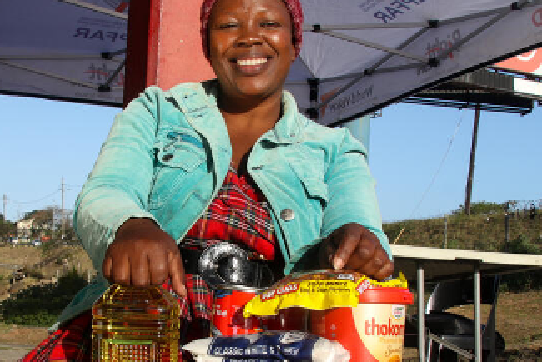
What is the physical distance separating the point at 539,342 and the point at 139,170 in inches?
521

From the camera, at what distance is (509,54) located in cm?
678

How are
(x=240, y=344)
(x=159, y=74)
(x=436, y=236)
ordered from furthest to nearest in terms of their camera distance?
(x=436, y=236), (x=159, y=74), (x=240, y=344)

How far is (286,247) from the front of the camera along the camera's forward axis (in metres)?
2.09

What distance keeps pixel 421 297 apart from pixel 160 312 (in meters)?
3.11

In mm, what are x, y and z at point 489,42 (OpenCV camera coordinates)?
(1844, -1162, 6966)

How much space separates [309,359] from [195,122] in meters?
0.84

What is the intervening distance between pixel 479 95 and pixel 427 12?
21236 mm

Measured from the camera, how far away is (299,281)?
1.70 m

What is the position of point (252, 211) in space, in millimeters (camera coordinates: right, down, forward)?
(-50, 81, 2119)

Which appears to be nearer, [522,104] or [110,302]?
[110,302]

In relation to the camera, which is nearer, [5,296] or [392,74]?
[392,74]

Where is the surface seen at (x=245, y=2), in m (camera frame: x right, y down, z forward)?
(-0.07, -0.48, 2.21)

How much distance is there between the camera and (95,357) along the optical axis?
182 centimetres

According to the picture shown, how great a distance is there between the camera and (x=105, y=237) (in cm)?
171

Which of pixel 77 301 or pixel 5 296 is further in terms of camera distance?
pixel 5 296

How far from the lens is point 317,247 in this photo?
6.75 feet

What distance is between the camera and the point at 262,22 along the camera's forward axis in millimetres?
2207

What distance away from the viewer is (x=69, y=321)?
78.7 inches

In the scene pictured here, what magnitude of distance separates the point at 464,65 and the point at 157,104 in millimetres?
5570

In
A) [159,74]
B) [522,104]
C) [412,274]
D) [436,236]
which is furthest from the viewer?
[522,104]

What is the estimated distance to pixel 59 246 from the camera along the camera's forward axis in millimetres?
34530

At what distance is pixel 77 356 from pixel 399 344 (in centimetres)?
79
